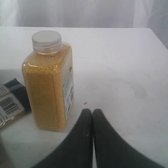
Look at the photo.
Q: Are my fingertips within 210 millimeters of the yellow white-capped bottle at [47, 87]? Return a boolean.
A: true
